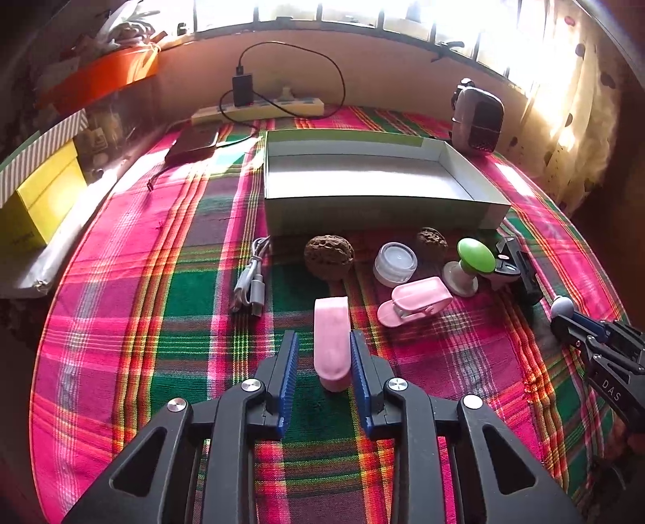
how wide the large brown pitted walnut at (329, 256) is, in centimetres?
3.0 cm

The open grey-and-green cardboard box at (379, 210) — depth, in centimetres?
17.9 cm

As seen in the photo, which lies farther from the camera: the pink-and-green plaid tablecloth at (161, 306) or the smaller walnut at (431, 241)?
The smaller walnut

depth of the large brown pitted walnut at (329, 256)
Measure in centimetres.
14.7 cm

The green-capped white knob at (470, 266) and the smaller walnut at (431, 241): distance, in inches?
1.3 in

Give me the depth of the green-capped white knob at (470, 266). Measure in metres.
0.144 m

